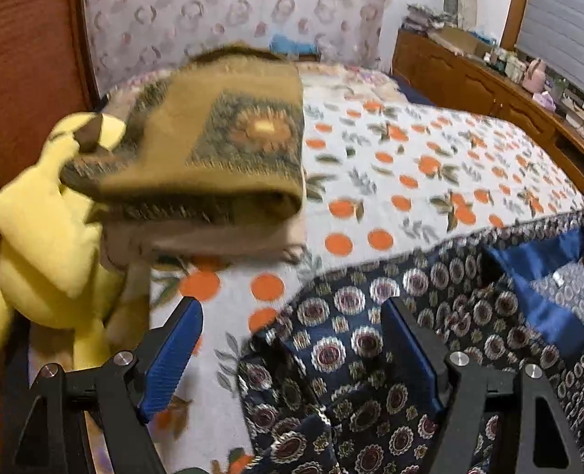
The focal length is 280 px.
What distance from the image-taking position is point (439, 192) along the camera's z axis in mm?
253

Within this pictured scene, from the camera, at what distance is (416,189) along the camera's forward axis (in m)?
0.25

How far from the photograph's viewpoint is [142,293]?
1.345 ft

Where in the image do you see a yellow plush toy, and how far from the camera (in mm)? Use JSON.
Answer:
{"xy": [50, 239], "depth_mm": 248}

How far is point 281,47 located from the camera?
1599mm

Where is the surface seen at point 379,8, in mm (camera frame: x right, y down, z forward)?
(645, -1671, 1504)

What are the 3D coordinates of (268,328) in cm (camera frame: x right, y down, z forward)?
(-1.2, 4.6, 13.6)

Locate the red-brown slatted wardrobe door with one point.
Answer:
(9,60)

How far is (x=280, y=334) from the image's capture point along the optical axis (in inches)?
5.06

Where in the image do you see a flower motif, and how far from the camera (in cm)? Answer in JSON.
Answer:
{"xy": [265, 128], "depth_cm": 18.8}

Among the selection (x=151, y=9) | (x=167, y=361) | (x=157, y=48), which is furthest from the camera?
(x=157, y=48)

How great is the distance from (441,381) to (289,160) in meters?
0.15

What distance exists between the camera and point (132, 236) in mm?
181

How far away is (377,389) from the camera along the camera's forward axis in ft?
0.35

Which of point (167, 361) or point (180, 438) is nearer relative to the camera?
point (167, 361)

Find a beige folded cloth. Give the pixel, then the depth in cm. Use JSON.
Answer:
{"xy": [215, 239], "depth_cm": 17.7}

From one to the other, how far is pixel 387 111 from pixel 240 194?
0.29 m

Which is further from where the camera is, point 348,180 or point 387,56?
point 387,56

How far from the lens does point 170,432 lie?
114mm

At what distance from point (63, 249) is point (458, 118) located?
23.67 inches

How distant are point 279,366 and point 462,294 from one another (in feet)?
0.39
